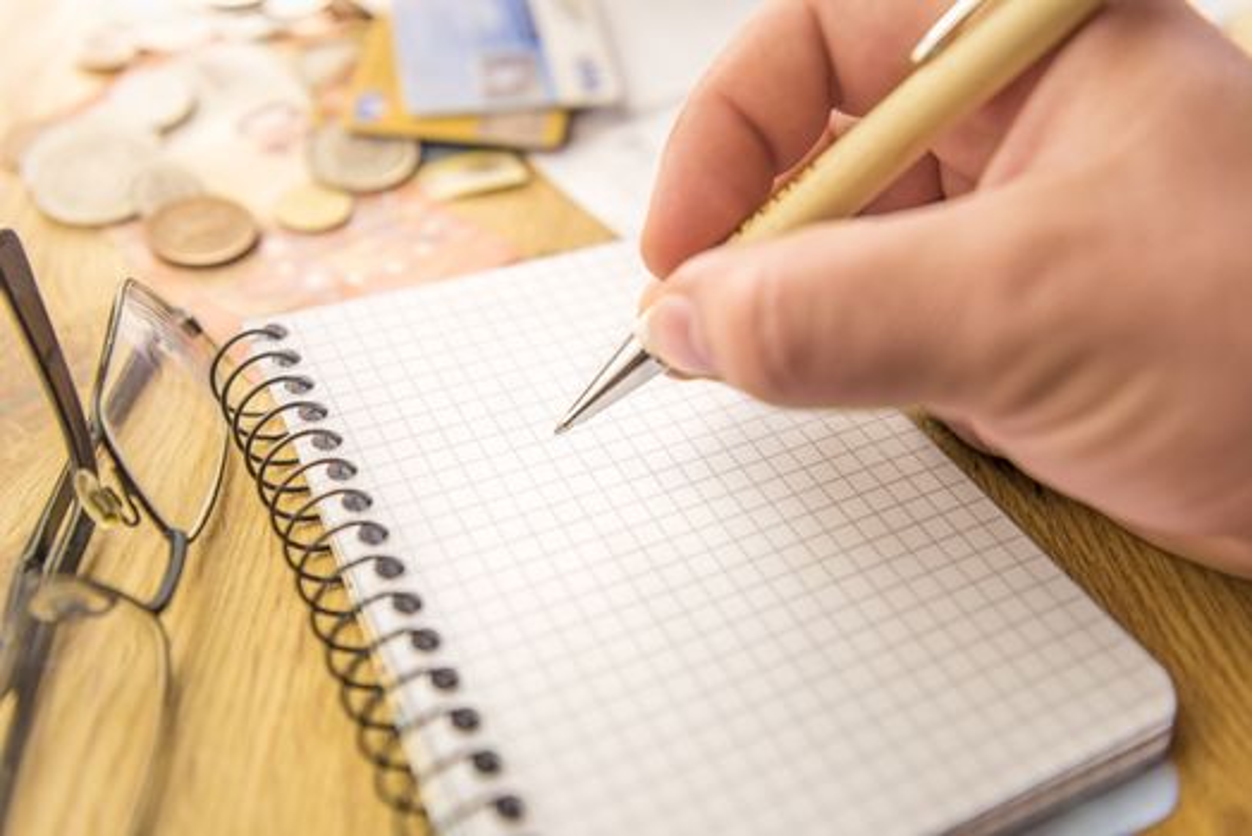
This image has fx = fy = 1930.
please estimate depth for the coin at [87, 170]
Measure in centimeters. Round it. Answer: 39 cm
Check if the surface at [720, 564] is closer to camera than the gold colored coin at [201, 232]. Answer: yes
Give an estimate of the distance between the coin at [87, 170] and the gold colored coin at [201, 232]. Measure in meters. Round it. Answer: 0.03 m
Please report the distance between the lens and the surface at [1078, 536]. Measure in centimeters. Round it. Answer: 32 cm
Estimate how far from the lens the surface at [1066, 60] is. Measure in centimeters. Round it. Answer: 30 cm
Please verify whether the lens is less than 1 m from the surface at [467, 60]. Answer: yes
